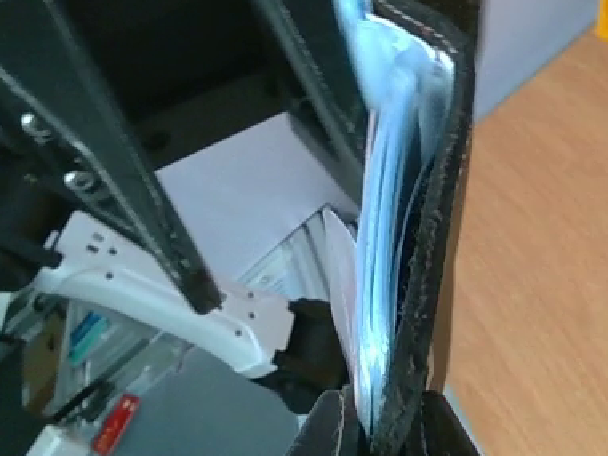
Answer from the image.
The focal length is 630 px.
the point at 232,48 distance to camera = 7 inches
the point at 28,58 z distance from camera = 5 inches
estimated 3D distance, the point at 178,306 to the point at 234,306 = 2 inches
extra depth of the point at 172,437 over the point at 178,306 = 13 inches
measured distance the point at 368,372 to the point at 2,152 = 17 inches
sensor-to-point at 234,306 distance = 20 inches
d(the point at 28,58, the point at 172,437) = 30 inches
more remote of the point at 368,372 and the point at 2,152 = the point at 2,152
